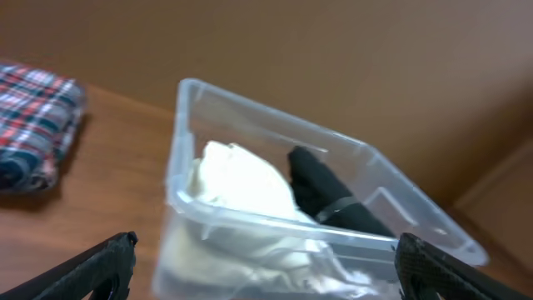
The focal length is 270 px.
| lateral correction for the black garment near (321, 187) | right |
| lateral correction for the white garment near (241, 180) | left |
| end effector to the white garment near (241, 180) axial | 20.3 centimeters |
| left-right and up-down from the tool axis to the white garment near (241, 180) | 3.0 centimeters to the left and 10.2 centimeters down |
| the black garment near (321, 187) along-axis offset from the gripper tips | 25.8 centimeters |
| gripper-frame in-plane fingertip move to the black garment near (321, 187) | 7.8 centimeters to the right and 14.9 centimeters down |
